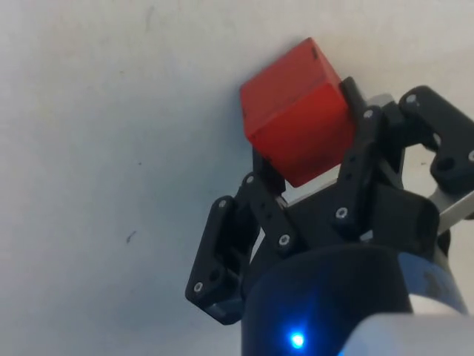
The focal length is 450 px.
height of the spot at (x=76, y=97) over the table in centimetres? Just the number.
0.0

